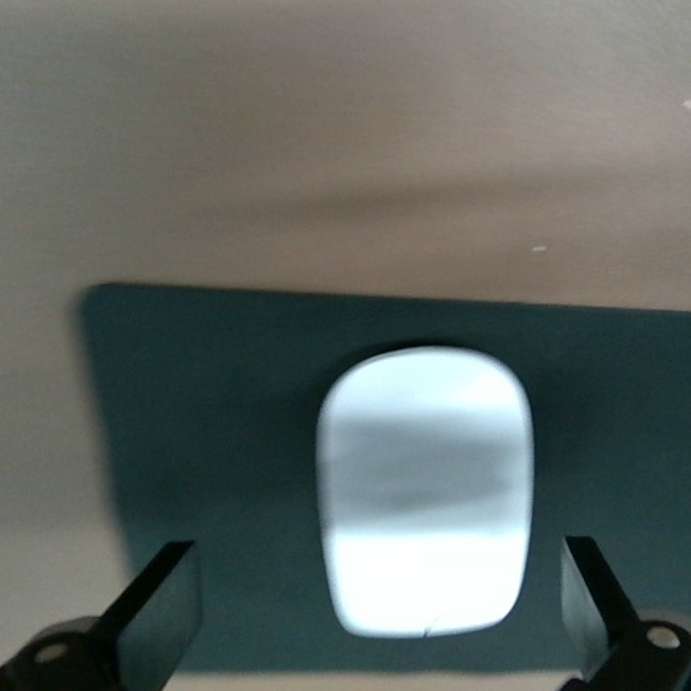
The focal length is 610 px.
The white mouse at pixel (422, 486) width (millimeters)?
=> Approximately 62 mm
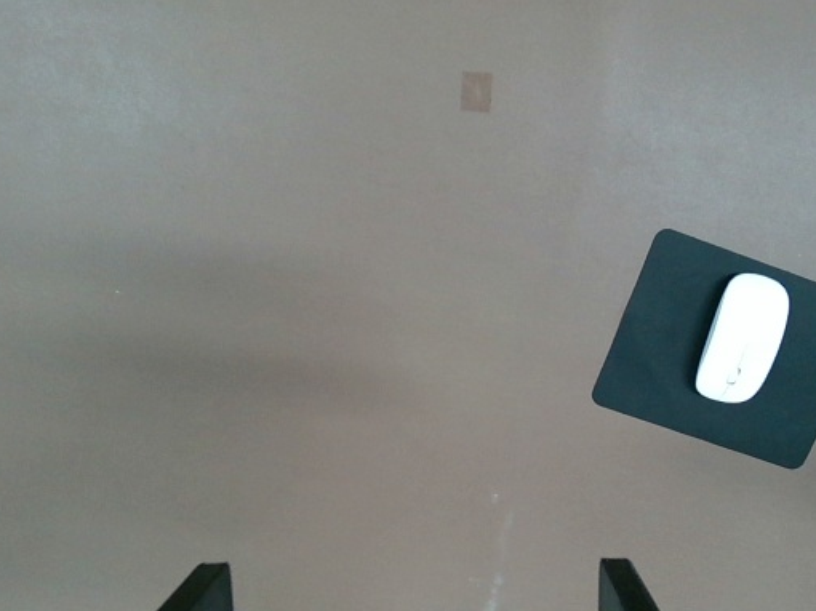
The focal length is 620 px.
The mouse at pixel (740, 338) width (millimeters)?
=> Approximately 60 mm
